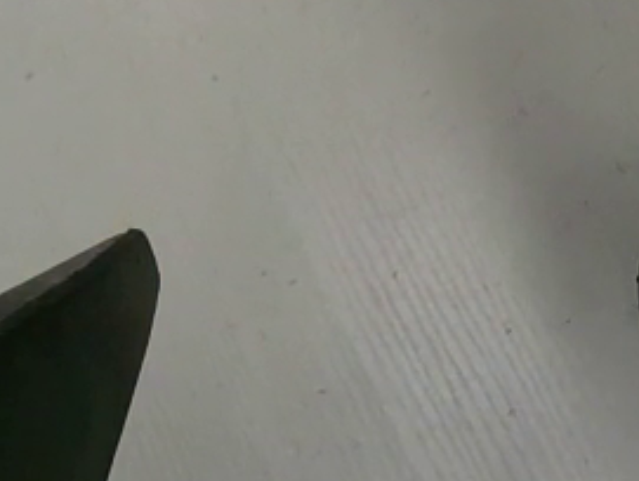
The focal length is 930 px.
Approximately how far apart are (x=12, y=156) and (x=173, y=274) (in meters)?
0.075

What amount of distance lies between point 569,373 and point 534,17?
10.4 cm

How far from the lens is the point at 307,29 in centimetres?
29.0

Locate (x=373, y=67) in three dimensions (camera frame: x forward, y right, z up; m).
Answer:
(0.282, 0.017, 0.053)

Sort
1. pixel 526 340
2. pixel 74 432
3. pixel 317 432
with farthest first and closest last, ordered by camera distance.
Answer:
pixel 317 432, pixel 526 340, pixel 74 432

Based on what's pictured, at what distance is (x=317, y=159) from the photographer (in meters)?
0.291

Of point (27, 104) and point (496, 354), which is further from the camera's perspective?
point (27, 104)

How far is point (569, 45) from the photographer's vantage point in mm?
259

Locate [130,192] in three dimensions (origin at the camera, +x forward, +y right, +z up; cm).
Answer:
(31.7, -6.2, 1.7)

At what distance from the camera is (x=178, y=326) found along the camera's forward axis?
31.2cm

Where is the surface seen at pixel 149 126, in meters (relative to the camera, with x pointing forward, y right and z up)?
(0.313, -0.056, 0.038)

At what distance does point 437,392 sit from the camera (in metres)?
0.279

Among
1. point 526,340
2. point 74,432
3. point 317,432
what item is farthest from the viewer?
point 317,432

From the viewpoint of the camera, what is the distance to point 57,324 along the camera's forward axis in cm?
11.8

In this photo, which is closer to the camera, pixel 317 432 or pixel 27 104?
pixel 317 432

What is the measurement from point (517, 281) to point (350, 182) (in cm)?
6.0

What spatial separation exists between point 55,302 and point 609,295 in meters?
0.181

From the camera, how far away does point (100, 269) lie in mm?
131

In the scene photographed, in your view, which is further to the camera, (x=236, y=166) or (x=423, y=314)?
(x=236, y=166)

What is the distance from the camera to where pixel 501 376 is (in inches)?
10.68

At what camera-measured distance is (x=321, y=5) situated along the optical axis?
28.8 centimetres

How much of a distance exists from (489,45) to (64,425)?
186 mm

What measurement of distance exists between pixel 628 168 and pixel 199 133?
137 mm
